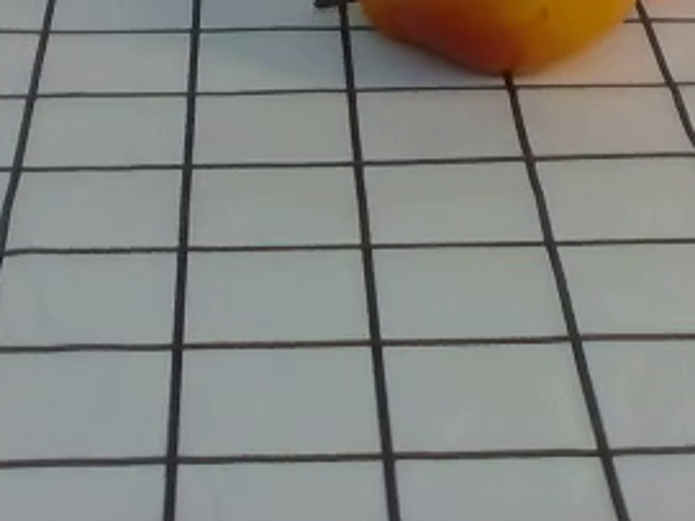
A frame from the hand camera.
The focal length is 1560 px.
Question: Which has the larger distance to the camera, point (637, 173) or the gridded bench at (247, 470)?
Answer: point (637, 173)

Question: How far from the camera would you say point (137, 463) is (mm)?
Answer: 352 millimeters

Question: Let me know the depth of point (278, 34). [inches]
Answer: 20.0 inches

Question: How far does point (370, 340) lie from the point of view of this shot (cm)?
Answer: 38.7 centimeters

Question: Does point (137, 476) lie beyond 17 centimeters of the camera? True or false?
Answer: true

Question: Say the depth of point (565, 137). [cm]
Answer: 46.2 centimeters

